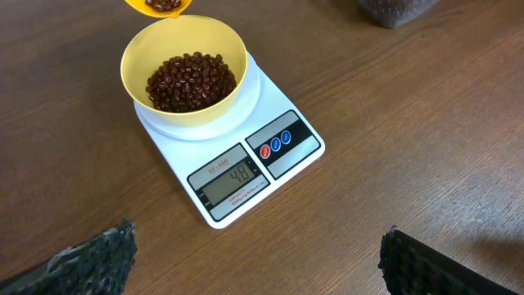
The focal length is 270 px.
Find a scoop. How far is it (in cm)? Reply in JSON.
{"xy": [169, 15], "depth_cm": 20.7}
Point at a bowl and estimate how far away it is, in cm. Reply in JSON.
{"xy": [188, 34], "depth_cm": 28.8}
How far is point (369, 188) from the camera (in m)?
0.30
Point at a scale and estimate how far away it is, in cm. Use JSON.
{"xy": [233, 156], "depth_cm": 28.3}
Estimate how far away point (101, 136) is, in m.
0.31
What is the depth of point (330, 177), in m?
0.30
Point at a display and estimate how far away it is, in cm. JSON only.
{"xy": [239, 175], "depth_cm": 27.8}
